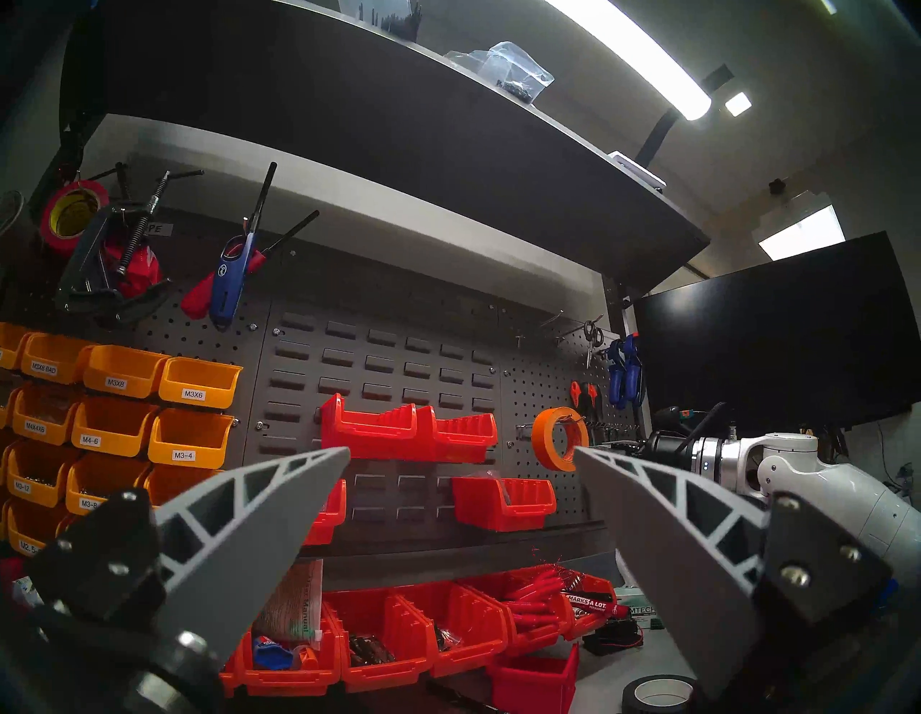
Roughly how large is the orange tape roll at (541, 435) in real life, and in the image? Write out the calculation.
Actual size ≈ 11.4 cm
Edges: (559, 407), (559, 470)
Size in the image = 470 - 407 = 63 px
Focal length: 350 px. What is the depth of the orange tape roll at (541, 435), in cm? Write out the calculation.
Distance = focal length × actual size / size in the image = 350 × 11.4 / 63 = 63.3 cm
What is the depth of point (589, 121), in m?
1.692
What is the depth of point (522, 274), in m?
1.045
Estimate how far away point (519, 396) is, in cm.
76.0
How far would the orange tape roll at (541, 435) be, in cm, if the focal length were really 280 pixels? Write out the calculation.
Distance = focal length × actual size / size in the image = 280 × 11.4 / 63 = 50.7 cm
